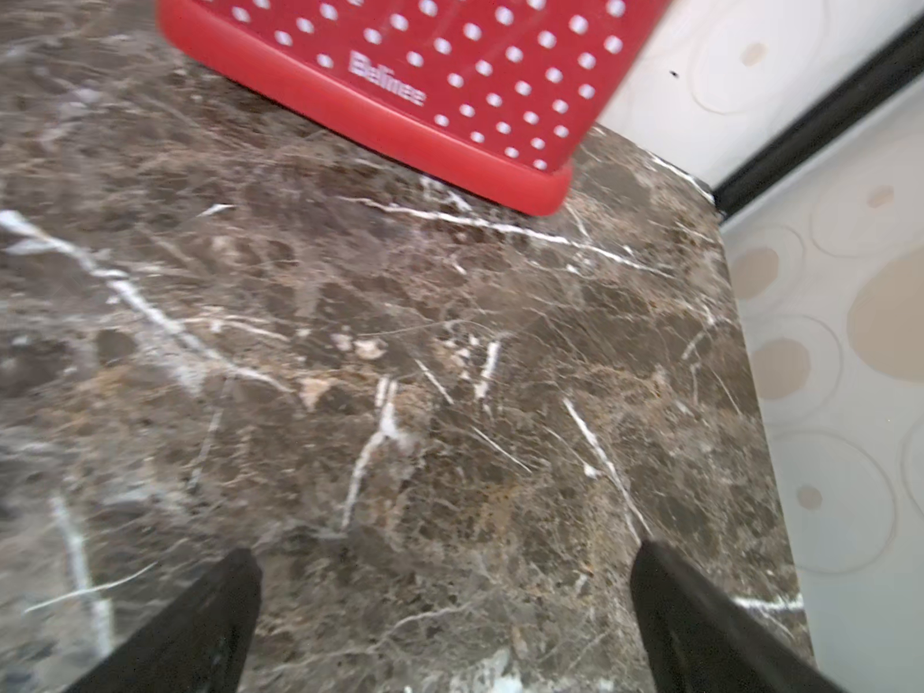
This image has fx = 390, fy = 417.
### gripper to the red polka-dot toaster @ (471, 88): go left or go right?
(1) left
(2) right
2

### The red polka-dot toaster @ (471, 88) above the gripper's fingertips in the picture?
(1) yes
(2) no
1

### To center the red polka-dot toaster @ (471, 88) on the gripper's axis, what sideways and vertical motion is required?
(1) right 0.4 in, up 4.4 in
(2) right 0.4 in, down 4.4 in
1

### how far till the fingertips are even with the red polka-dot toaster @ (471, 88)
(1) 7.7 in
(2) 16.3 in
1

